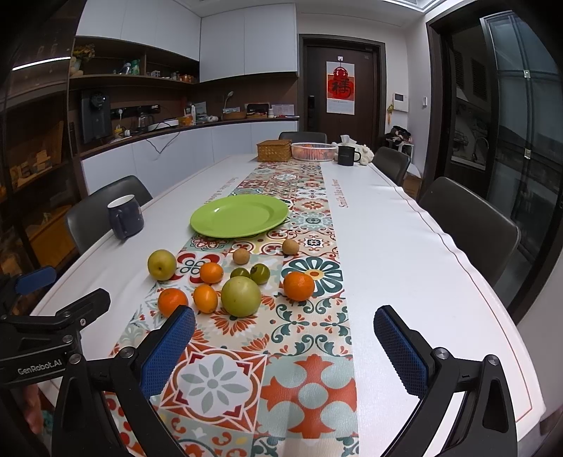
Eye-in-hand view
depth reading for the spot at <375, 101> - 1.99 m
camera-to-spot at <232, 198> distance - 0.55 m
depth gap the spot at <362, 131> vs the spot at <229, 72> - 0.62 m
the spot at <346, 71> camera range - 1.85 m
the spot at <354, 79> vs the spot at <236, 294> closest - the spot at <236, 294>
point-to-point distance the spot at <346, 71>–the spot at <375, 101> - 0.50 m
